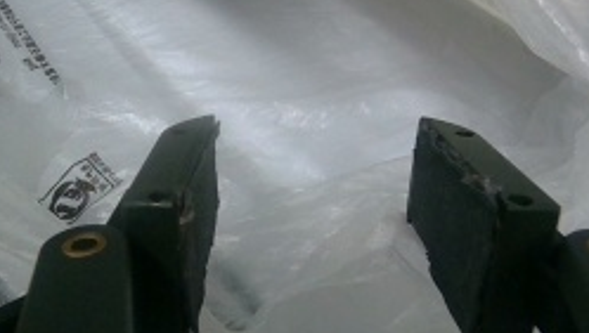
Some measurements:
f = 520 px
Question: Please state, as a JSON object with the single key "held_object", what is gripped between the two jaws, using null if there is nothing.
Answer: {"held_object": null}

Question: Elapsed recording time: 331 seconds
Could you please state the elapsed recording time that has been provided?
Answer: The elapsed recording time is 331 seconds.

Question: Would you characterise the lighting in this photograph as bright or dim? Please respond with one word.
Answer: Dim

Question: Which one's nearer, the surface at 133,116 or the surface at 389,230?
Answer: The surface at 389,230

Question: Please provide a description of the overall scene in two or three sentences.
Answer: Two dark gripper jaws extend into the view from the lower left and lower right, with an open gap between them. Behind them lies a crumpled, translucent whitish plastic sheet or bag that fills most of the background. Some dark printed markings are visible on the plastic at the left.

